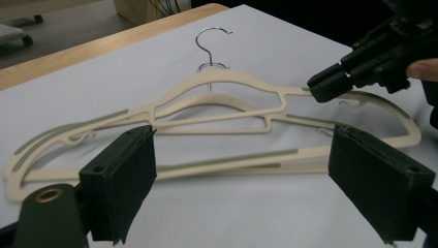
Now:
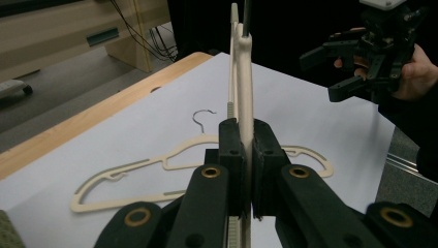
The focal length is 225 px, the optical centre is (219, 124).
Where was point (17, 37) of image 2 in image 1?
out of view
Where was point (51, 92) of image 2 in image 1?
[52, 45]
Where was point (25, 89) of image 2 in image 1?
[24, 39]
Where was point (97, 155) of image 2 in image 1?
[62, 103]
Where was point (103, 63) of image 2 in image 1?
[111, 22]
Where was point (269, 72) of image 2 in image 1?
[302, 31]
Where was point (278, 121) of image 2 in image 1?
hidden
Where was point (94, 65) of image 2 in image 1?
[101, 22]
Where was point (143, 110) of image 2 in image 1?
[135, 55]
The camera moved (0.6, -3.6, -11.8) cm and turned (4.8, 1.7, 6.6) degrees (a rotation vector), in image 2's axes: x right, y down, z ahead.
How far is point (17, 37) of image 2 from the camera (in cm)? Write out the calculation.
Match in image 1: out of view, so can't triangulate
Estimated depth ≈ 110.7 cm
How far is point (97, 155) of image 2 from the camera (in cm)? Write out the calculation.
Match in image 1: (62, 103)
Lens distortion: small
Corrected for the turn = (62, 103) rotated by (-4.8, -1.7, -6.6) degrees = (52, 141)
Shift in x = 52 − 97 = -45 px
Pixels from centre = 52 − 219 = -167 px
Depth = (focal length × move right − pixels from centre × move ahead) ÷ shift = (225 × 0.6 − (-167) × (-11.8)) ÷ (-45) = (135 − 1970.6) ÷ (-45) = -1835.6 ÷ (-45) = 40.8 cm
